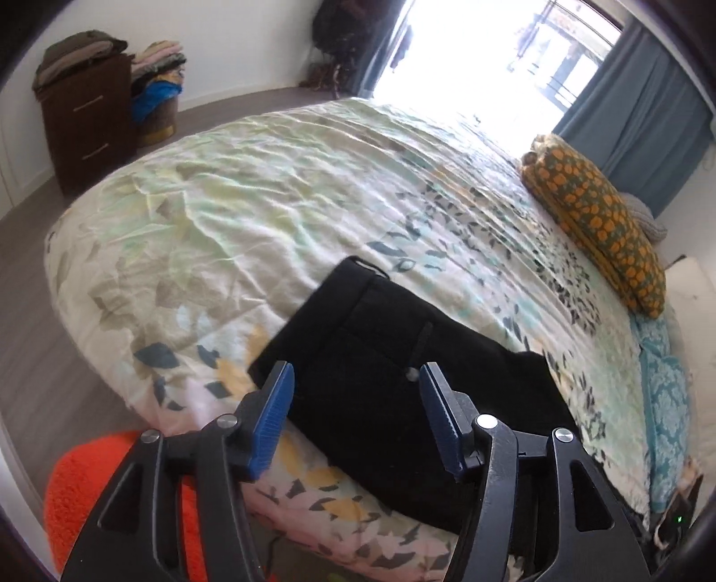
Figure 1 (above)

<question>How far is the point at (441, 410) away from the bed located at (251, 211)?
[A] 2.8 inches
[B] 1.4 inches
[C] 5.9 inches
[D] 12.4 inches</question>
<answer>[D] 12.4 inches</answer>
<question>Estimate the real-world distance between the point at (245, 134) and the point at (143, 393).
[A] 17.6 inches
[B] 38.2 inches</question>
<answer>[A] 17.6 inches</answer>
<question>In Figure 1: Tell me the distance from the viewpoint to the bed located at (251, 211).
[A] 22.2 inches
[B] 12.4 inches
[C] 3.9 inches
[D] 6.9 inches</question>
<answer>[B] 12.4 inches</answer>
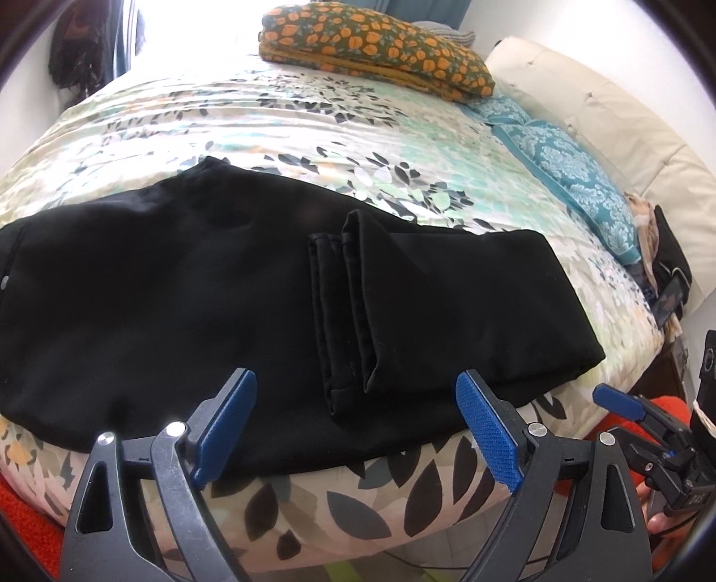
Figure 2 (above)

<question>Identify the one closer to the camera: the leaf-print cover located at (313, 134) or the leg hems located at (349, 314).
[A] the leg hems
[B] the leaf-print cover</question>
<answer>[A] the leg hems</answer>
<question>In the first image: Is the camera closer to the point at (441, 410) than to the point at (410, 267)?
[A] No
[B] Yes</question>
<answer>[B] Yes</answer>
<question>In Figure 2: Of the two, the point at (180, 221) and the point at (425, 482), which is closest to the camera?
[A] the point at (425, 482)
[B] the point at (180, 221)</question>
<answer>[A] the point at (425, 482)</answer>
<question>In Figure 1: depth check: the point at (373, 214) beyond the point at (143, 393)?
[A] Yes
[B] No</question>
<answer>[A] Yes</answer>
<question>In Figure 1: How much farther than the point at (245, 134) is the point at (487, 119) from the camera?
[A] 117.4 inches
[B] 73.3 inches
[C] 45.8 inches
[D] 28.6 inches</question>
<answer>[B] 73.3 inches</answer>
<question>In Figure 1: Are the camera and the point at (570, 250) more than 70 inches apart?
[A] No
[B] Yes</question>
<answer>[A] No</answer>
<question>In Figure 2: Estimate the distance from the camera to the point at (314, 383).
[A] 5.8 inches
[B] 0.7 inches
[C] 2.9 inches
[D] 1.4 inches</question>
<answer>[A] 5.8 inches</answer>
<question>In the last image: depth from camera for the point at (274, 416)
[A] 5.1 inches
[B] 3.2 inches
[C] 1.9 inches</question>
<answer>[A] 5.1 inches</answer>
